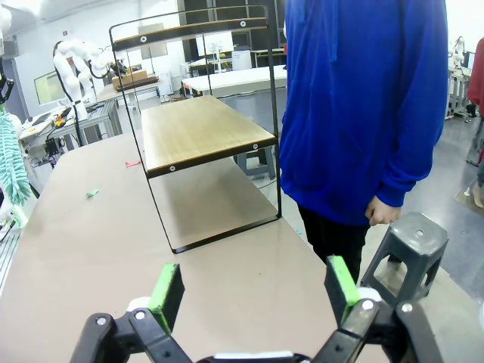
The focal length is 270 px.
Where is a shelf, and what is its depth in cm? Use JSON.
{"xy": [198, 132], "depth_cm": 46.5}
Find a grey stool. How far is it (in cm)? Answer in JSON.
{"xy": [404, 242], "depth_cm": 93.2}
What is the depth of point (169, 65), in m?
5.89
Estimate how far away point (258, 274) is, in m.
0.39
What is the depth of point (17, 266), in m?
0.43
